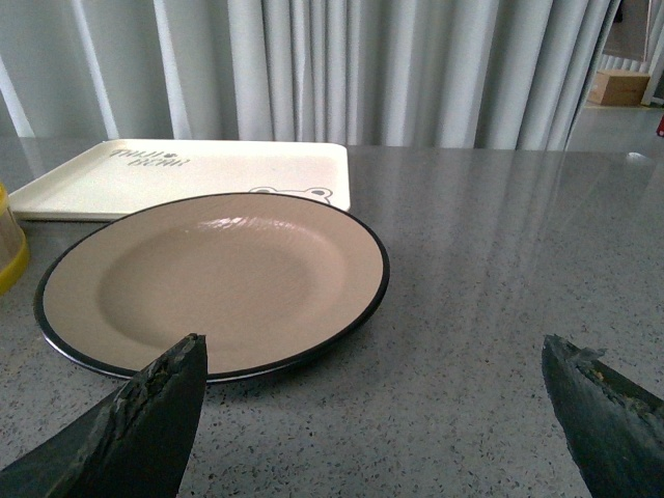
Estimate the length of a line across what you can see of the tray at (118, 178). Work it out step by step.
True span ≈ 39.8 cm
Edge pixels: (28, 183), (347, 169)
Apparent span = √((347 − 28)² + (183 − 169)²) = 319 px
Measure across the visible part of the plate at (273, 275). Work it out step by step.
True span ≈ 21.2 cm
Edge pixels: (35, 300), (388, 276)
Apparent span = √((388 − 35)² + (300 − 276)²) = 354 px
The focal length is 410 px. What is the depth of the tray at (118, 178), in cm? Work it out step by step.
Distance from the camera = focal length × true span / apparent span = 410 × 39.8 / 319 = 51.2 cm
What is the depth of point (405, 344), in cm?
28.3
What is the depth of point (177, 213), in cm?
35.4
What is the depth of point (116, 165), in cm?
59.9
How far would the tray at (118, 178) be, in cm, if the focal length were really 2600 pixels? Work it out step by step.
Distance from the camera = focal length × true span / apparent span = 2600 × 39.8 / 319 = 324.4 cm
